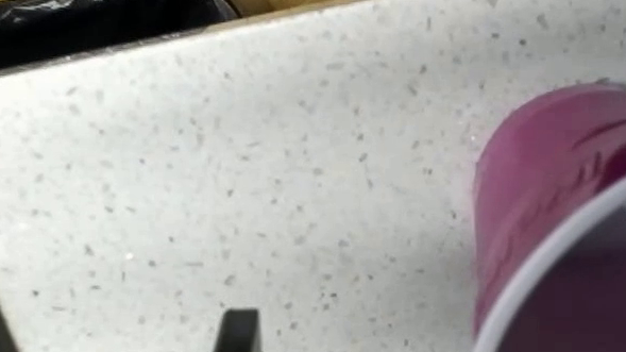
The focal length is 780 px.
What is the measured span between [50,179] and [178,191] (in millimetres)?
39

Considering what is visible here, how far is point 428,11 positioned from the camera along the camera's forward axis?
21.4 centimetres

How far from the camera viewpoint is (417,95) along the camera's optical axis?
0.724 ft

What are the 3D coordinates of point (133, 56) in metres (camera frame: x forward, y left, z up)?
(0.226, 0.051, 0.033)

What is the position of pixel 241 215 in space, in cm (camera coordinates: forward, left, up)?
(23.5, 2.1, -1.2)

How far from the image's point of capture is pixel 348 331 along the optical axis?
0.792ft

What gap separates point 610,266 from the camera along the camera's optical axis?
0.216 meters

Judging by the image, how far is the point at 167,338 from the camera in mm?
247

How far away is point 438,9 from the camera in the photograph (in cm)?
21.4

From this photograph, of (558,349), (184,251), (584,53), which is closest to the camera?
(558,349)

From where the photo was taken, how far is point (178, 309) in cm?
24.4

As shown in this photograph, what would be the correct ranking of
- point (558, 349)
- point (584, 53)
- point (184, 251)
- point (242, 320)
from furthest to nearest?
point (184, 251) → point (584, 53) → point (558, 349) → point (242, 320)

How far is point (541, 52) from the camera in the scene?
21.4 cm

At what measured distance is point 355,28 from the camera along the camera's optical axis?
0.218 metres

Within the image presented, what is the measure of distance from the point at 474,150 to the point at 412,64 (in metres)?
0.030

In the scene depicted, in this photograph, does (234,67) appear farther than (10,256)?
No

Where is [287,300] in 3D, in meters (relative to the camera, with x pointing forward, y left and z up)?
(0.240, 0.008, -0.039)

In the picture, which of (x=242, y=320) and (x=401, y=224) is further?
(x=401, y=224)

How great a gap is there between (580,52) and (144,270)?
14.2cm

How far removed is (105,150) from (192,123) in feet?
0.092

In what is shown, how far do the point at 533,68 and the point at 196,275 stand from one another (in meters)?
0.116

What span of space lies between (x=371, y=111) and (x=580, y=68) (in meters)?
0.058
